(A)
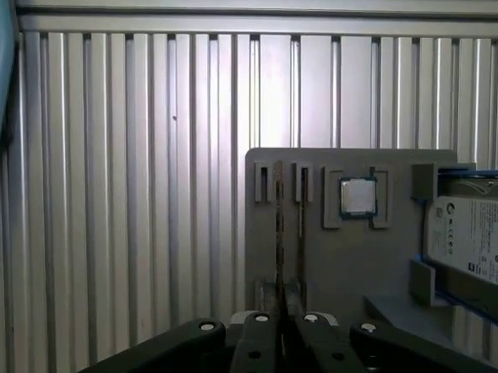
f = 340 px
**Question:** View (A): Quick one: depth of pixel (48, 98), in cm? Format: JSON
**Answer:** {"value_cm": 31.8}

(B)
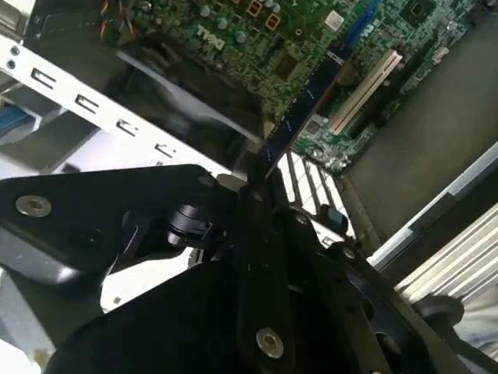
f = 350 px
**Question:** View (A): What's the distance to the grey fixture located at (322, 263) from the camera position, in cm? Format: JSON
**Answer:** {"value_cm": 31.5}

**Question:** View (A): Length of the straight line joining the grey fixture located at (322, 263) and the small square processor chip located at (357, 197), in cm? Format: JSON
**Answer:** {"value_cm": 7.0}

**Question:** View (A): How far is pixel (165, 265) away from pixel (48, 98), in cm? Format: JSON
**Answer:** {"value_cm": 19.4}

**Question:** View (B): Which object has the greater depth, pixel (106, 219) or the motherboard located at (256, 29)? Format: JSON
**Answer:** {"value": "motherboard located at (256, 29)"}

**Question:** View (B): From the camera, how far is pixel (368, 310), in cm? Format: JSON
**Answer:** {"value_cm": 9.7}

